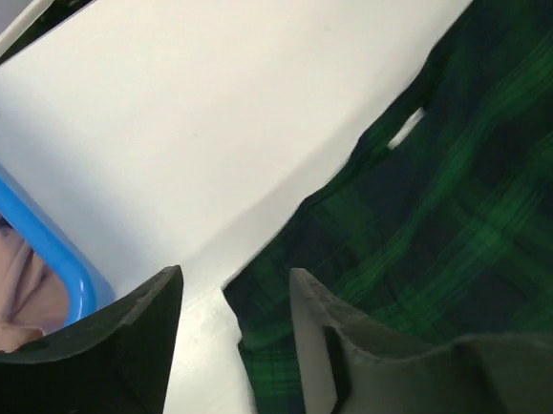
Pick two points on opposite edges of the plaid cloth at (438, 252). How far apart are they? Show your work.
Actual size ≈ 22.2 cm
Edges: (342, 169), (528, 330)
Size in pixels = √((528 − 342)² + (330 − 169)²) = 246 px
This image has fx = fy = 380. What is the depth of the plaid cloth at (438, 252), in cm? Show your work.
Distance = focal length × actual size / size in pixels = 380 × 22.2 / 246 = 34.3 cm
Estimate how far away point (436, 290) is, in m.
0.345
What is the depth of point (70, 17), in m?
0.435
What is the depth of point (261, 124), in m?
0.393
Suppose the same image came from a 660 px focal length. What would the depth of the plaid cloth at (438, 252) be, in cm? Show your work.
Distance = focal length × actual size / size in pixels = 660 × 22.2 / 246 = 59.6 cm
